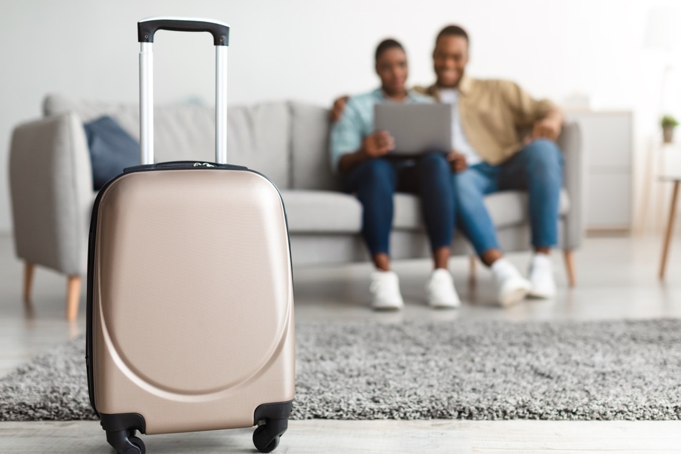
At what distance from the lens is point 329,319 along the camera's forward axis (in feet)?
6.84

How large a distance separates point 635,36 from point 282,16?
2.47 meters

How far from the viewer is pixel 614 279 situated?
2794 millimetres

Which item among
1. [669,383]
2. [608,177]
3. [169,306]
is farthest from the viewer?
[608,177]

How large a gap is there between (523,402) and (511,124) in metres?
1.67

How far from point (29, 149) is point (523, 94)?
5.51 feet

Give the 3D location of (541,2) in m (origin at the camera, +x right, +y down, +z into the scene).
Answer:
(1.40, -1.57, 5.16)

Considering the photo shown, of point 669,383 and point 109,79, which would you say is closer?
point 669,383

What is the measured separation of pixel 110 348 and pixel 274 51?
458 centimetres

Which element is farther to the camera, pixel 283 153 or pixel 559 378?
pixel 283 153

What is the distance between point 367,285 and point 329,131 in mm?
605

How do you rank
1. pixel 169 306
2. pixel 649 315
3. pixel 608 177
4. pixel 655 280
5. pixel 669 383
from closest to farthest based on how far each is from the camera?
pixel 169 306, pixel 669 383, pixel 649 315, pixel 655 280, pixel 608 177

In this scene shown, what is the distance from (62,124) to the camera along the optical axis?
2.10 metres

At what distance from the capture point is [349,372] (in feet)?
4.65

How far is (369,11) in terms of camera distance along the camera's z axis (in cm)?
528

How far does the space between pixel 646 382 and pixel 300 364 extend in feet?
2.13

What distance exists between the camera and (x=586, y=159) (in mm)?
2678

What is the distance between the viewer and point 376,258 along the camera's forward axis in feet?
7.47

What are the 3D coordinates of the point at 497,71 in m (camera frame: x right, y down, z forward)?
(1.11, -1.09, 5.23)

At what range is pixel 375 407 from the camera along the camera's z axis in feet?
3.98

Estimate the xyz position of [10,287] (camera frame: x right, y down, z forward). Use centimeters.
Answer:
(-123, 22, 278)

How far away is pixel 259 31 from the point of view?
5304 mm
